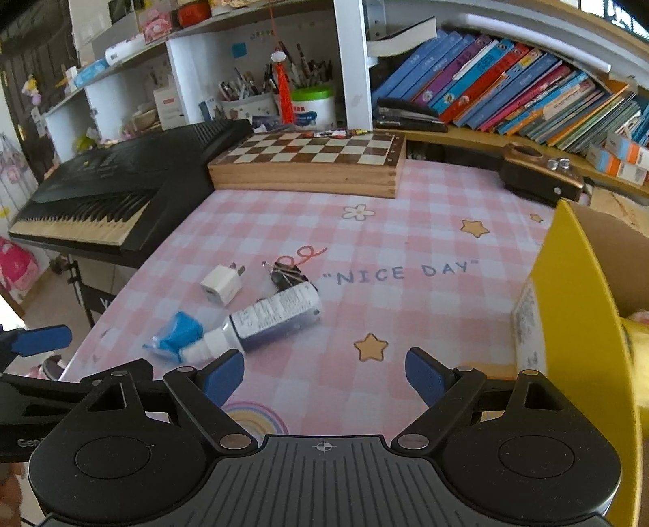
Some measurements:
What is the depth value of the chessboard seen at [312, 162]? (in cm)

It's about 37.2 centimeters away.

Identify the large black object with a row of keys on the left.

An electronic keyboard

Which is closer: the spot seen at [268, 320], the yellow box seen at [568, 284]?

Going with the yellow box.

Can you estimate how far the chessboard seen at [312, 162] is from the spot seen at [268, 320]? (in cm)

Around 23.9 centimeters, point to point.

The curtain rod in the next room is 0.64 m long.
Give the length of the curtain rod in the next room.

The curtain rod is 0.64 m long.

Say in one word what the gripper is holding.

Nothing

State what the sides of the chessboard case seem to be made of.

Wood

